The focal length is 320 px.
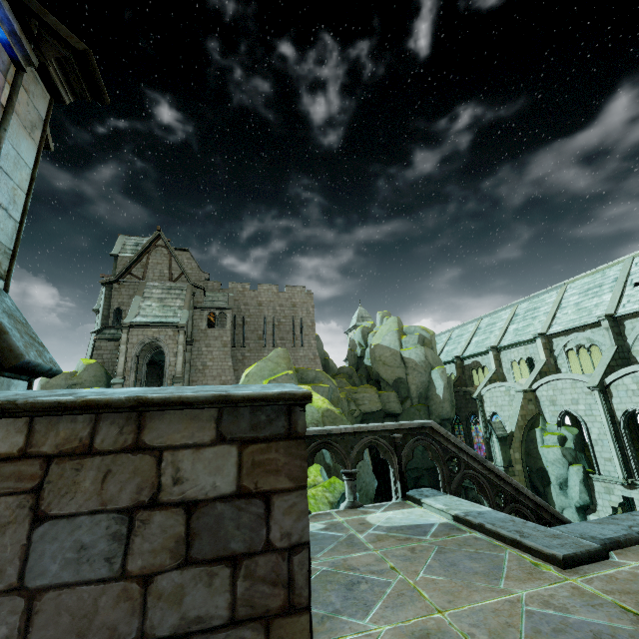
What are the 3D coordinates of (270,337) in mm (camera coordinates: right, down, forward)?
(-5443, 2034, 35188)

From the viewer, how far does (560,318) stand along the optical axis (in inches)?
1203

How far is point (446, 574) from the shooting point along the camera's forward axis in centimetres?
292

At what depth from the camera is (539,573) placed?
2.85 metres

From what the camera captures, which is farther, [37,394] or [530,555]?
[530,555]

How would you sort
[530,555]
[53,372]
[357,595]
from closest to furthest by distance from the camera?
[357,595] → [530,555] → [53,372]

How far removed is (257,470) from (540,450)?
1236 inches

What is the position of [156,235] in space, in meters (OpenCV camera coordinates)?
(-16.17, -8.36, 31.64)

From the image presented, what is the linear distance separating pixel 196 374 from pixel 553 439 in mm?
30446

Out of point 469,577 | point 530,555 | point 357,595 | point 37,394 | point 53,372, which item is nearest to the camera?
point 37,394

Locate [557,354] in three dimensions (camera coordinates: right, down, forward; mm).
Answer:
(21963, 3269, 29469)

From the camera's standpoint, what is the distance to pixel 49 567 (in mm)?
1673

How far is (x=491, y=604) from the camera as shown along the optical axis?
244 centimetres

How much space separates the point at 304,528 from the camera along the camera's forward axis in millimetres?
2055

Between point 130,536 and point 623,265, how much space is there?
127 ft

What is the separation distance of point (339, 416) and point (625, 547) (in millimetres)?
12073

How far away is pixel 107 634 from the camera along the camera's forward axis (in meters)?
1.66

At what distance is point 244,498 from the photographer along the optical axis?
2.00 metres

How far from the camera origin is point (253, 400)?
2146 mm

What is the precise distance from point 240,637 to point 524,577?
8.18ft

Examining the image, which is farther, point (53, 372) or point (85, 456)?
point (53, 372)

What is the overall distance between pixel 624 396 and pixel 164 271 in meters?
38.7

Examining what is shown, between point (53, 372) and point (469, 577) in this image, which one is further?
point (53, 372)
